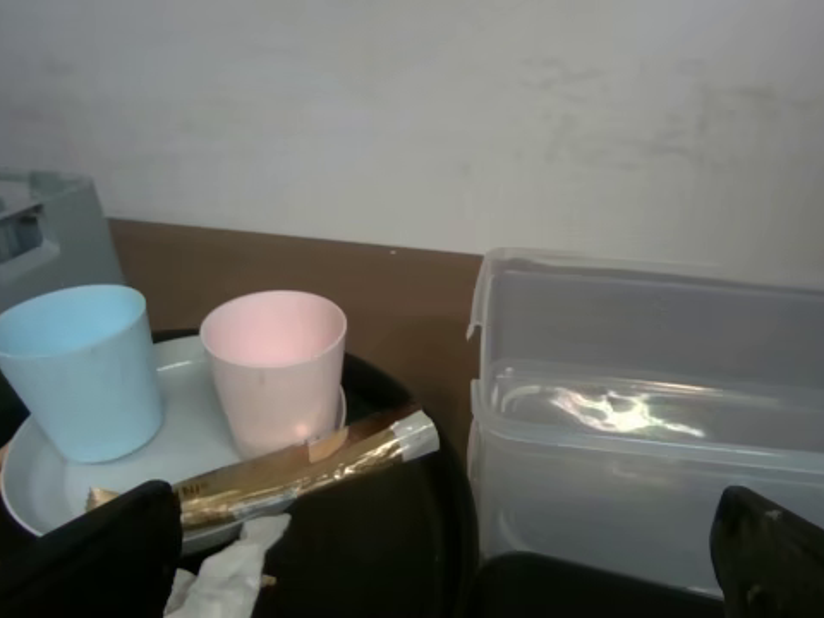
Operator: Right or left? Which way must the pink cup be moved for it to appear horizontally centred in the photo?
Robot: right
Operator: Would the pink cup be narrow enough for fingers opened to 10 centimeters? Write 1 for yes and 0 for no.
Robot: 1
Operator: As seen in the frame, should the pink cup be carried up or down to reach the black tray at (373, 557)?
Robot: down
